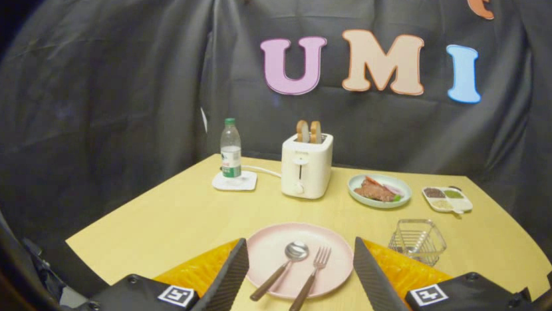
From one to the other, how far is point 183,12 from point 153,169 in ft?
2.821

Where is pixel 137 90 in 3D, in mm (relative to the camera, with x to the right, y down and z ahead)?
(-584, -298, 728)

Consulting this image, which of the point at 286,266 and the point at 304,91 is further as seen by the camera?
the point at 304,91

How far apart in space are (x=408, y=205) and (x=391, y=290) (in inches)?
22.10

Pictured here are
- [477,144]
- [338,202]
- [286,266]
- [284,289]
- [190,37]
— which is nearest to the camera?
[284,289]

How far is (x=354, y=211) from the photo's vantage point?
51.7 cm

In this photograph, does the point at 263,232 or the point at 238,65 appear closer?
the point at 263,232

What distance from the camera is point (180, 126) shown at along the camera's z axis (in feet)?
3.143

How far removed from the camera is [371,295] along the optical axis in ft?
0.282

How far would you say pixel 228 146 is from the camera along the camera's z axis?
634mm

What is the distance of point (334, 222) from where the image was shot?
475mm

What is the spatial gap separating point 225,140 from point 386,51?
76.0 cm

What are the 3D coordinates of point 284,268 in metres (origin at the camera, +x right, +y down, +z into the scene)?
(0.007, 0.212, 0.314)

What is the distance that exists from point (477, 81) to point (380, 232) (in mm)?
901

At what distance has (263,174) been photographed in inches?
29.50

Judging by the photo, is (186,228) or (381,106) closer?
(186,228)

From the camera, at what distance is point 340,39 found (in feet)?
2.568

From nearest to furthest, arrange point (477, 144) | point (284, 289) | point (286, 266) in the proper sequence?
point (284, 289) → point (286, 266) → point (477, 144)

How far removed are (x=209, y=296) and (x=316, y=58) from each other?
965mm

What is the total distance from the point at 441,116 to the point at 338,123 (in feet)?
1.544

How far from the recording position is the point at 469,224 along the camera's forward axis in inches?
14.91

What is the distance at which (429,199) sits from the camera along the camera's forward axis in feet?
1.689

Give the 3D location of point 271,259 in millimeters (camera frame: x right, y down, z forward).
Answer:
(-15, 216, 356)
